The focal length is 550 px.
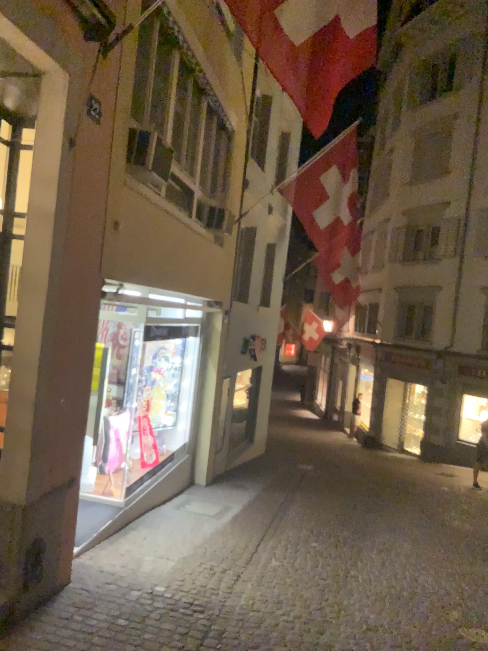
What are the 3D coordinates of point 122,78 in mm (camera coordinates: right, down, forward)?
(-930, -1840, 4191)

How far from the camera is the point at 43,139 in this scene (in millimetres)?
3551

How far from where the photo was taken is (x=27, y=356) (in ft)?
11.7

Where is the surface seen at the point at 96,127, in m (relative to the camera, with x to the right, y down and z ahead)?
(-1.04, -1.35, 3.86)

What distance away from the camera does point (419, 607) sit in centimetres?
443

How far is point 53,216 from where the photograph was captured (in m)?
3.49

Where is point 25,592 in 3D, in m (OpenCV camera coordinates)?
(-1.45, 1.82, 3.63)

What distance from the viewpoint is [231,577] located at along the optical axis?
465 centimetres

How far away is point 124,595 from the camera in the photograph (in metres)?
4.03

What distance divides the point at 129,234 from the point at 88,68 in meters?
1.44

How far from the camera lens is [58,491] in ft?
12.7

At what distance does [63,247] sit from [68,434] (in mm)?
1344

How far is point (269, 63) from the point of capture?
11.9 ft

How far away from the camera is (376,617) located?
418 centimetres

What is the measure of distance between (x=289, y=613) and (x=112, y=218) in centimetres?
338
